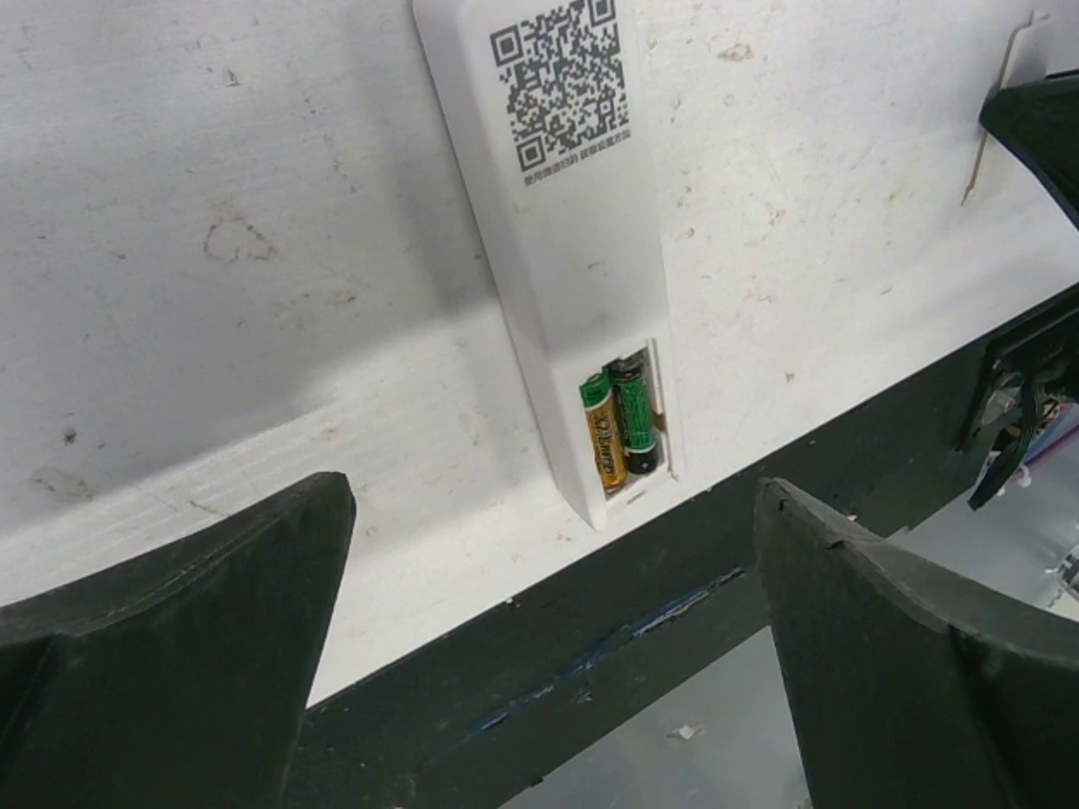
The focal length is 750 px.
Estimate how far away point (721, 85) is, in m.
0.18
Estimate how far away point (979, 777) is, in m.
0.07
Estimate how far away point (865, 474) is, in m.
0.36
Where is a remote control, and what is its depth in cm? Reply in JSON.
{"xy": [566, 204], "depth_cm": 15.0}
